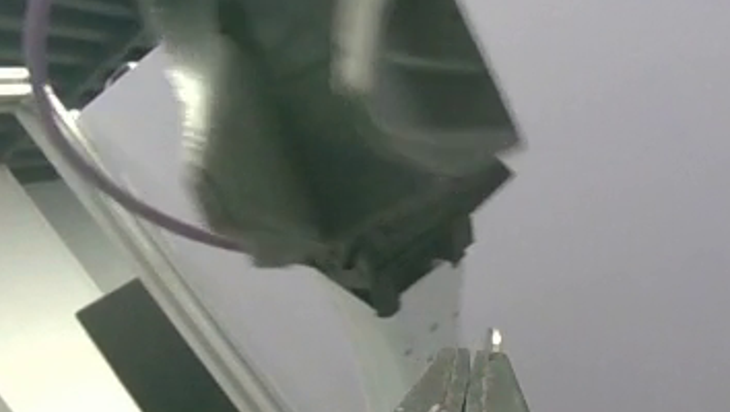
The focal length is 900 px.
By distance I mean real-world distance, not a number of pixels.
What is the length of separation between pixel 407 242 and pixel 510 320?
1.436 ft

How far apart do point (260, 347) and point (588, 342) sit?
321 mm

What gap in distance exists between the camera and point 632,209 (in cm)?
78.2

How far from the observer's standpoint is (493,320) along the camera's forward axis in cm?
83.6

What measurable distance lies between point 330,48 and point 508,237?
0.571 m

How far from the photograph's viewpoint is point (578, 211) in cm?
79.8

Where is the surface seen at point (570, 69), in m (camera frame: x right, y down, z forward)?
(0.184, -0.122, 0.787)

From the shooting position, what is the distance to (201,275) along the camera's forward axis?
2.996 feet

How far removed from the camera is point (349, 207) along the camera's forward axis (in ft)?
0.893

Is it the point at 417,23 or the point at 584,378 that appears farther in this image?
the point at 584,378

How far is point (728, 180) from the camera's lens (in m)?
0.751

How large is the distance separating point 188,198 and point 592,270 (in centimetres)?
40.2

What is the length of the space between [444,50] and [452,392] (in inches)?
6.01

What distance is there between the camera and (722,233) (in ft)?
2.484

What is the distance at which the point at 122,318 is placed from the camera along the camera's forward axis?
1055 mm

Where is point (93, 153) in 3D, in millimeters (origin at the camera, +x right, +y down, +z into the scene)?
(-263, -50, 944)

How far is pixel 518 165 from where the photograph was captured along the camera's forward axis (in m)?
0.813

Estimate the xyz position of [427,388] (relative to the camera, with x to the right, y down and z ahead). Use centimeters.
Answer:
(0.9, 2.5, 12.1)

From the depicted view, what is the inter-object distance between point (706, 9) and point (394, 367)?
0.464 meters
